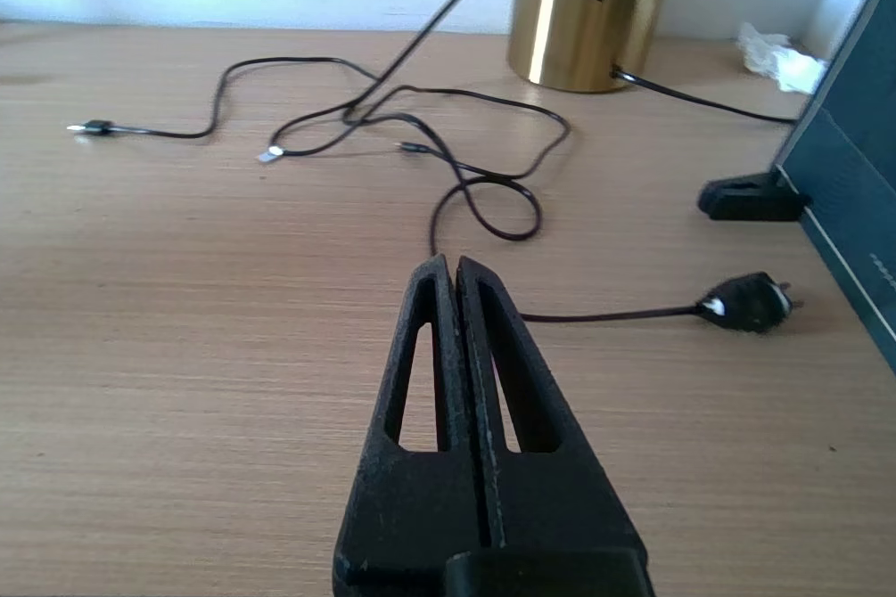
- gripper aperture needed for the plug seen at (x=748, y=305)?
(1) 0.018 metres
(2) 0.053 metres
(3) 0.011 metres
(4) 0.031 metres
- (4)
